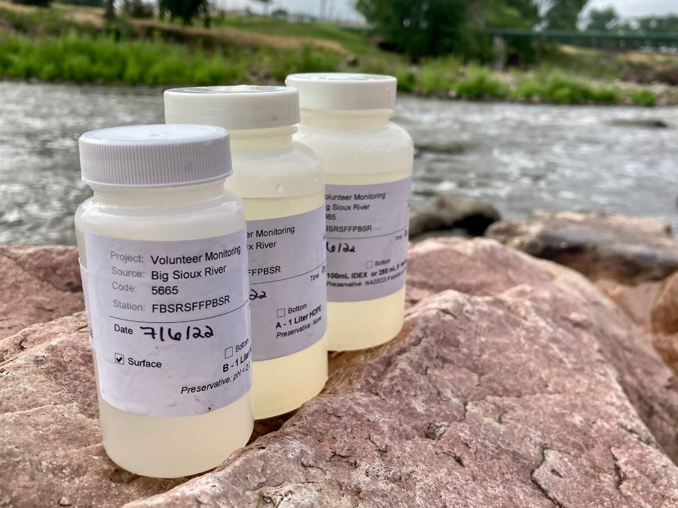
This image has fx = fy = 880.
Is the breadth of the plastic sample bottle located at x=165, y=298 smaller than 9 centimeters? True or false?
True.
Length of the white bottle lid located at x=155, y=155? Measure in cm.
5.5 centimeters.
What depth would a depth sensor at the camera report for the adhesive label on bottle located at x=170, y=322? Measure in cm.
34.3 centimeters.
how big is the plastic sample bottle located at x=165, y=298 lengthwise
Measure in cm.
13.6 centimeters.
